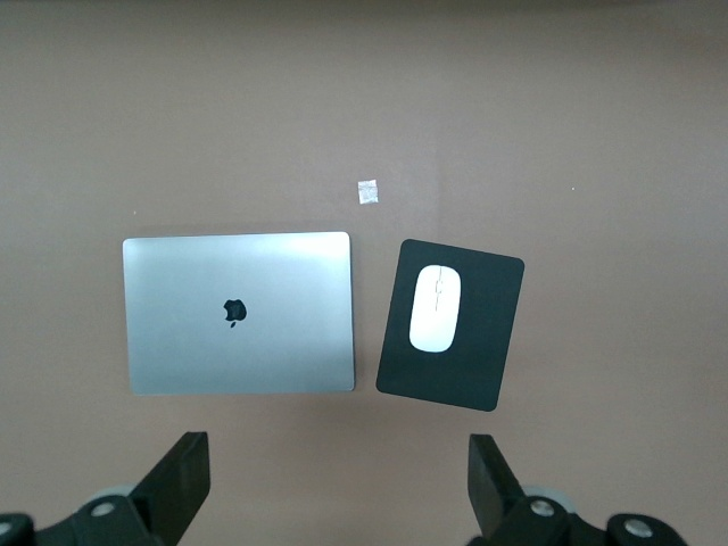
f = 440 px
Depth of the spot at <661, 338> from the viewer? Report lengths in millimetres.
Looks like 571 mm.
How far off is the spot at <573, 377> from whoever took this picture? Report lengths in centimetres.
Somewhere near 57.8 cm.
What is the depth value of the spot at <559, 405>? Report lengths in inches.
Maybe 22.8 in.
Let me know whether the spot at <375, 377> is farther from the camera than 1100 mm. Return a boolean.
false
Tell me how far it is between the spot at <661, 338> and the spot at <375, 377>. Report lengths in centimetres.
Close to 37.7 cm.
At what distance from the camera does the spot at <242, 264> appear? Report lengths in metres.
Around 0.574 m.
